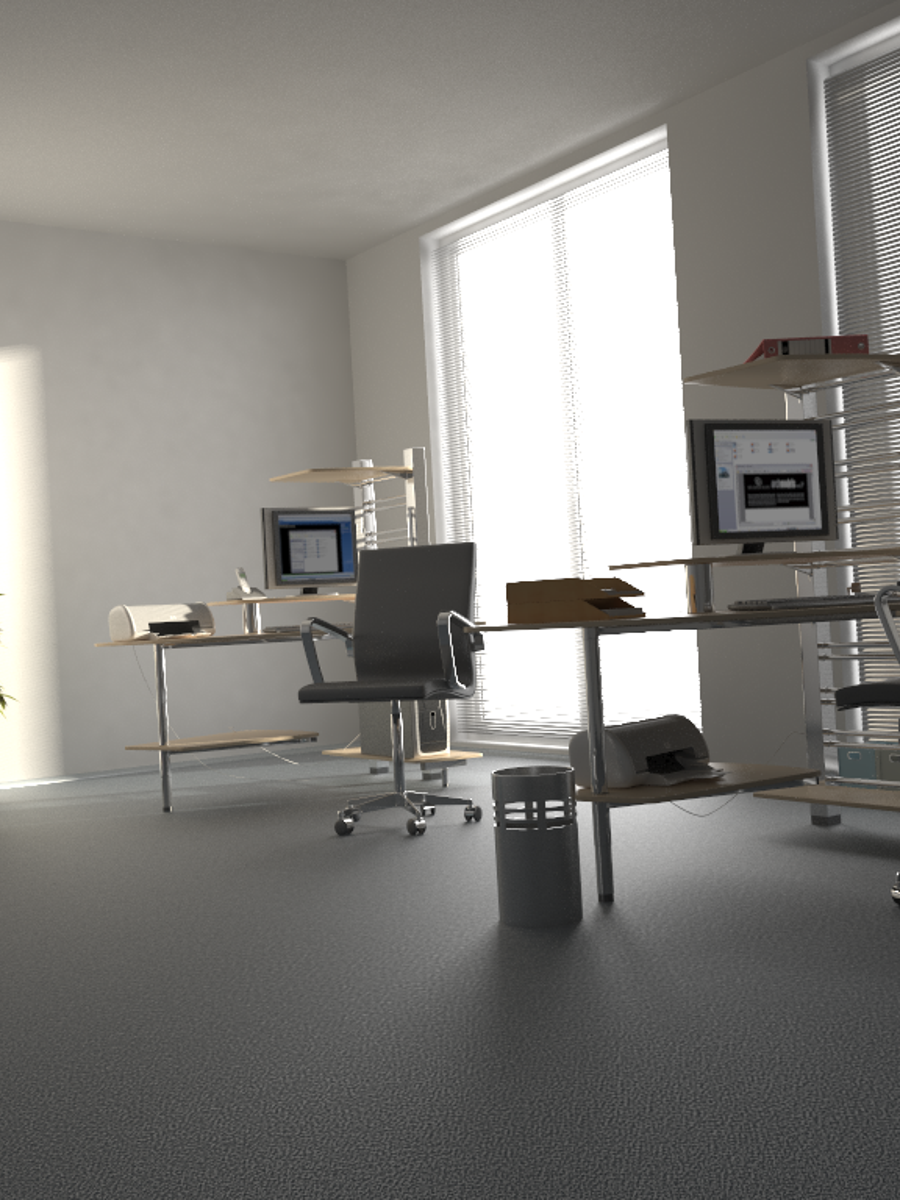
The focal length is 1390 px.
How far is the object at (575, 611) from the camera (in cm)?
379.2
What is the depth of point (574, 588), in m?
3.76
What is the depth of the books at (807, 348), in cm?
432.1
